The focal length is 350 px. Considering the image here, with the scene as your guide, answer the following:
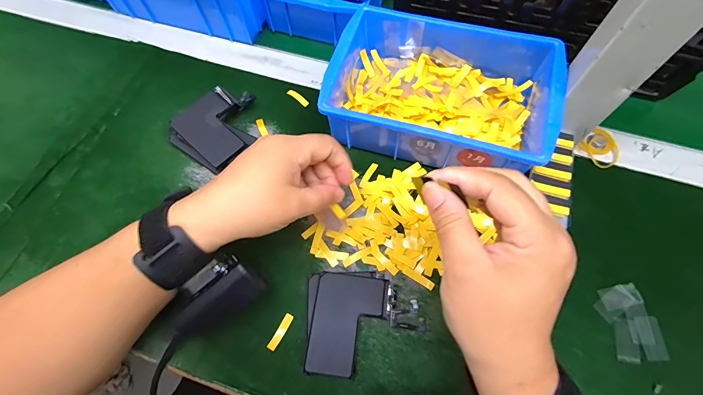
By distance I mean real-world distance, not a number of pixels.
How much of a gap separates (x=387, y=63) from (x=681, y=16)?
237 millimetres

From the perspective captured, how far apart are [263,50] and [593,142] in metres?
0.369

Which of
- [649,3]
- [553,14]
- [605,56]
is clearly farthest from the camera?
[553,14]

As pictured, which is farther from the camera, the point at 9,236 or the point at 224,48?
the point at 224,48

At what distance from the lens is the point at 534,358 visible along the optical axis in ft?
0.564

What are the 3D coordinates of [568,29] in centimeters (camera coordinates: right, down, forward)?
(19.8, -15.4, 32.0)

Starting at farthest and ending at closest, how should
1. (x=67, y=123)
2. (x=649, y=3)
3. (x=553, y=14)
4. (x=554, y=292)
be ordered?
1. (x=67, y=123)
2. (x=553, y=14)
3. (x=649, y=3)
4. (x=554, y=292)

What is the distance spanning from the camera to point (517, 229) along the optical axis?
17.2cm

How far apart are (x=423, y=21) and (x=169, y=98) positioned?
0.282 metres

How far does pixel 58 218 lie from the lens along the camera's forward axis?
0.330 m

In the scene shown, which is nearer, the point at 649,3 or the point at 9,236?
the point at 649,3

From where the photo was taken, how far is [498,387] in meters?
0.178

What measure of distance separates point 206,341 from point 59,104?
0.321 m

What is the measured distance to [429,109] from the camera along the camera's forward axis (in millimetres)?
343

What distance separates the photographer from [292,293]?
0.298 m

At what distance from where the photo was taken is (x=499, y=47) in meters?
0.341

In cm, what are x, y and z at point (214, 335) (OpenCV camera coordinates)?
(-11.1, 11.3, 28.6)

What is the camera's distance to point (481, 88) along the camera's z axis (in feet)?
1.137

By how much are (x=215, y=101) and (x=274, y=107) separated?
6.1cm

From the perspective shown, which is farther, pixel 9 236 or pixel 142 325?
pixel 9 236

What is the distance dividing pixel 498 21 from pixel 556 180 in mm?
162

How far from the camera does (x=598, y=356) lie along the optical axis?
0.894 ft

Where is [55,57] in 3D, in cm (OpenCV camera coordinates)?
(-36.2, -17.1, 42.9)
